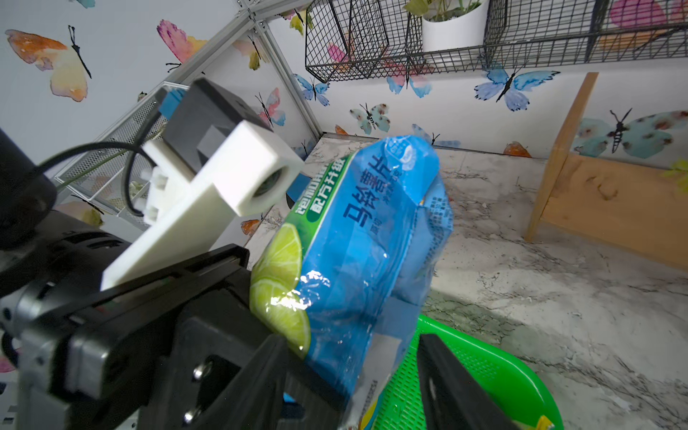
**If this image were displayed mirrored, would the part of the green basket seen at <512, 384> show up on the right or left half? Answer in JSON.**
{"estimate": "left"}

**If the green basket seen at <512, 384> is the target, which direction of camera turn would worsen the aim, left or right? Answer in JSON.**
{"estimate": "left"}

